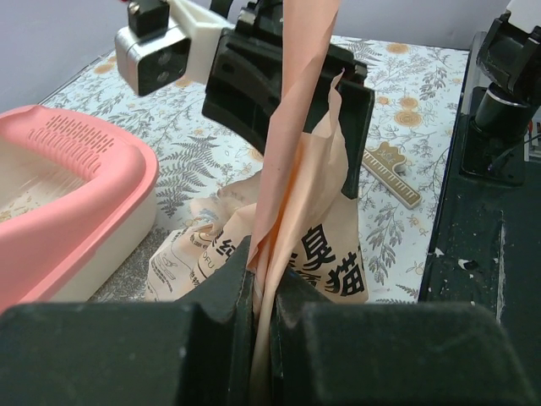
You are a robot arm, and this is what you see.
**Question:** does the spot at (126, 263) sit closer to the lens than the spot at (172, 126) does
(yes/no)
**Answer:** yes

**Question:** What depth would a depth sensor at the camera report for the spot at (38, 157) in millimeters? Answer in a sentence.
**Answer:** The range from the camera to the spot at (38, 157) is 449 mm.

**Question:** Estimate the distance that separates the spot at (38, 157) and the spot at (126, 263). (in millimeters) Answer in a sentence.
**Answer:** The real-world distance between the spot at (38, 157) and the spot at (126, 263) is approximately 210 mm.

**Question:** Between the spot at (398, 139) and the spot at (350, 17), how far is it in millimeters? Answer in a sentence.
**Answer:** The direct distance between the spot at (350, 17) and the spot at (398, 139) works out to 372 mm.

**Question:** Depth to the spot at (103, 297), please. (in millimeters) Answer in a sentence.
**Answer:** The spot at (103, 297) appears at a camera distance of 359 mm.

